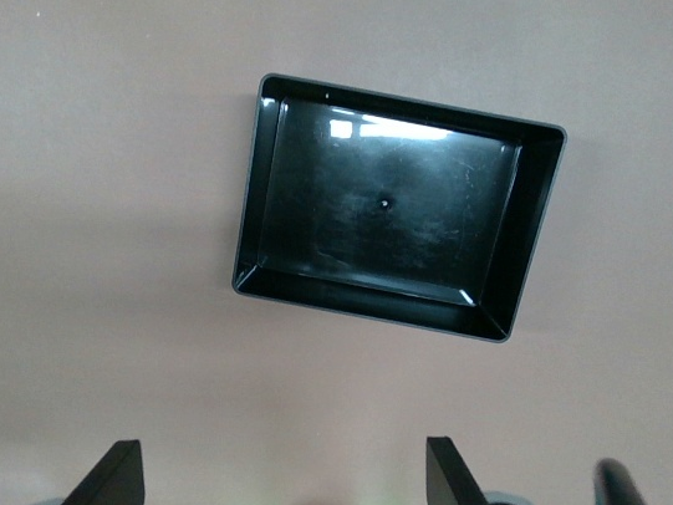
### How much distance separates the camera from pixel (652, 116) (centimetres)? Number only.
59.2

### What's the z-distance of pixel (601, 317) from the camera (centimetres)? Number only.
64.2

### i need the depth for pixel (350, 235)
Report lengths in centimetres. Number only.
63.2

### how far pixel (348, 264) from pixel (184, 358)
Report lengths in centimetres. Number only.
27.4

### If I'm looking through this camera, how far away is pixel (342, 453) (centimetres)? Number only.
69.6

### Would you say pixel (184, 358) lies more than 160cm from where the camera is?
No.

